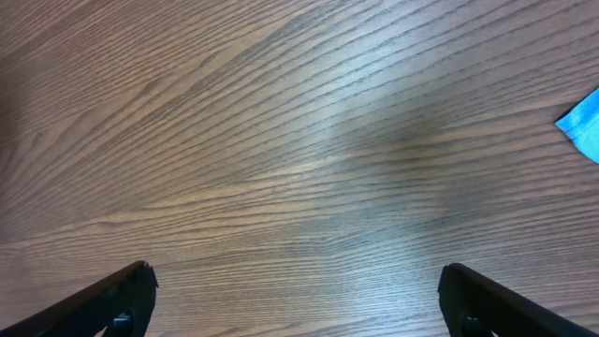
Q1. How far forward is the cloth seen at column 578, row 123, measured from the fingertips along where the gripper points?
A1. approx. 13.1 centimeters

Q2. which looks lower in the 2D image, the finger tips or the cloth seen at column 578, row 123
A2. the finger tips

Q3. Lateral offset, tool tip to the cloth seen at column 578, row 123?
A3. right: 19.4 centimeters

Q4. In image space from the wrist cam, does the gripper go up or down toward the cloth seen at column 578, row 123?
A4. up

